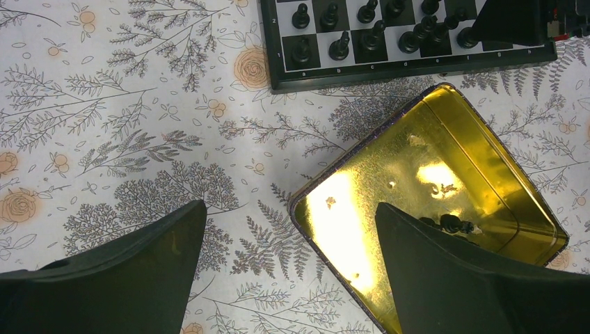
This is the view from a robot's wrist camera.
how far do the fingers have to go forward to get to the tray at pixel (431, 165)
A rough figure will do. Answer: about 0.11 m
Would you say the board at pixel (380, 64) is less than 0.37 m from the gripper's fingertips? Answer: yes
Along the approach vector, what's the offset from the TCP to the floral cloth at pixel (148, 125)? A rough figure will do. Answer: about 0.12 m
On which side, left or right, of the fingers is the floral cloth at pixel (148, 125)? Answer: left
